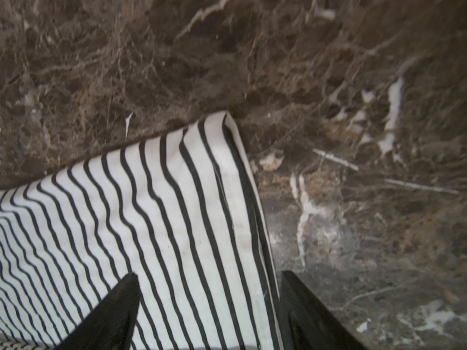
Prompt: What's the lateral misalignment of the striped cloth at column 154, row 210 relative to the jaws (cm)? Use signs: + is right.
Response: -4.8

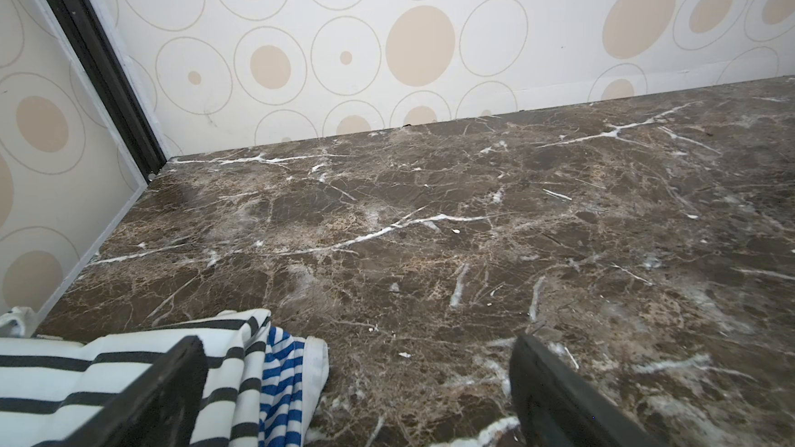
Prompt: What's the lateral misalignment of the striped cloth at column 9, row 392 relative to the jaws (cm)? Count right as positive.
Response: -17.8

